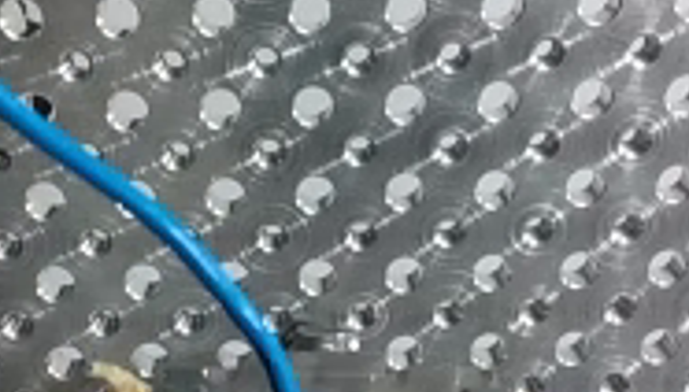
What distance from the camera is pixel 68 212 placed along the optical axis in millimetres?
248

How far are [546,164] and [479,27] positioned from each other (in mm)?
34

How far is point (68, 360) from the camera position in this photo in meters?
0.260

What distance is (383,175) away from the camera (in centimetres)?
24.8

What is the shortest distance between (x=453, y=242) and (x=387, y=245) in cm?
1.5

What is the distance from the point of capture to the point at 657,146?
249 mm

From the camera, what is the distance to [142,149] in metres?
0.245

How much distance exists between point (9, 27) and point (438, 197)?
99mm

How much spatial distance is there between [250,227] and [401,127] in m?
0.041

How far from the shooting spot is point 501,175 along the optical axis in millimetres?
251

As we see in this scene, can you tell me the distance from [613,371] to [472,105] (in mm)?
75

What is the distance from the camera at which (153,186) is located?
247mm

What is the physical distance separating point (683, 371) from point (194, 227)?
0.399ft

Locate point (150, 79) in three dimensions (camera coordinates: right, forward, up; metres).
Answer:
(-0.042, 0.240, 0.025)

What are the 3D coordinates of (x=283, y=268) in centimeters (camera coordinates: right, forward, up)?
(-1.4, 25.4, -1.7)

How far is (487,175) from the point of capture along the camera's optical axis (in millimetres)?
251

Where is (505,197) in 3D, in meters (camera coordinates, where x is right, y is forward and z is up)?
(0.036, 0.252, 0.000)

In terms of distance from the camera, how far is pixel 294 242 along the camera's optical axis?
25.2 centimetres
